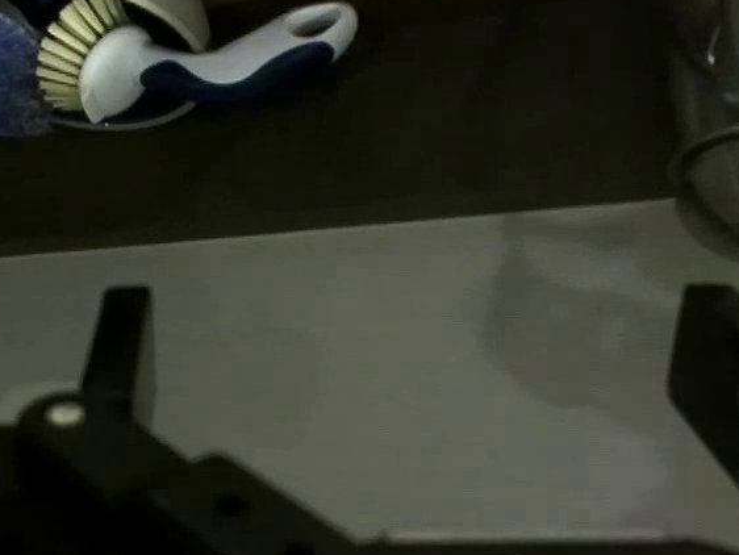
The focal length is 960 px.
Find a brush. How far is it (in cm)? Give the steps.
Pixel: (100, 65)
Endpoints: (38, 54), (327, 66)
Span in the image = √((327 − 38)² + (66 − 54)²) = 289 px
True span ≈ 14.0 cm
Distance = focal length × true span ÷ span in the image = 960 × 14.0 ÷ 289 = 46.5 cm
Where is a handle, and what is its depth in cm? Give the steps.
Pixel: (228, 75)
Endpoints: (143, 86), (354, 34)
Span in the image = √((354 − 143)² + (86 − 34)²) = 217 px
True span ≈ 10.6 cm
Distance = focal length × true span ÷ span in the image = 960 × 10.6 ÷ 217 = 46.9 cm
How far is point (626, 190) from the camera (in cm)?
45.0
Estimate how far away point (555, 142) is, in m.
0.463
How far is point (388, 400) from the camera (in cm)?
46.5
